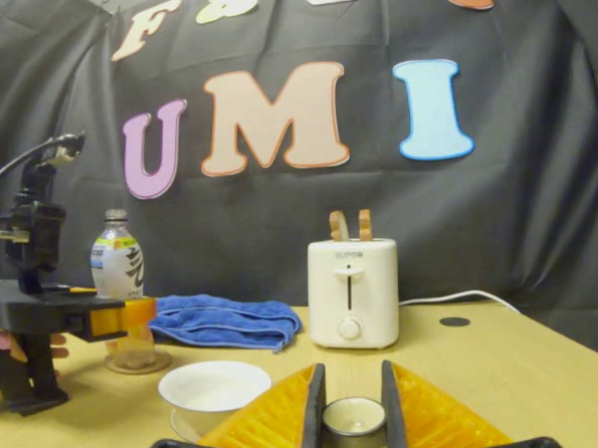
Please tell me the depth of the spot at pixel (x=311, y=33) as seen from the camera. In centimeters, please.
Roughly 85.1 centimeters.
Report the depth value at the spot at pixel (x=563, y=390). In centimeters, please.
Roughly 20.2 centimeters.
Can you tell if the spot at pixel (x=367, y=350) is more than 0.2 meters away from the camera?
Yes.
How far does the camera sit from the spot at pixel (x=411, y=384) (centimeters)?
Roughly 11.1 centimeters.
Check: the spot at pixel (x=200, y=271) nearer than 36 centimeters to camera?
No.
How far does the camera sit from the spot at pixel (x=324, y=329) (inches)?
Roughly 17.5 inches.
